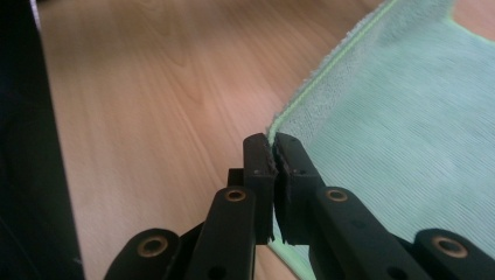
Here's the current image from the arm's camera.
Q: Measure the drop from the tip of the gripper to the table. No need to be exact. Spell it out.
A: Five centimetres
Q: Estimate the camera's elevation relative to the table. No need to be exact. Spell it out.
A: Sixteen centimetres
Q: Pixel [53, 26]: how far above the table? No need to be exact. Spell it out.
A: Zero centimetres
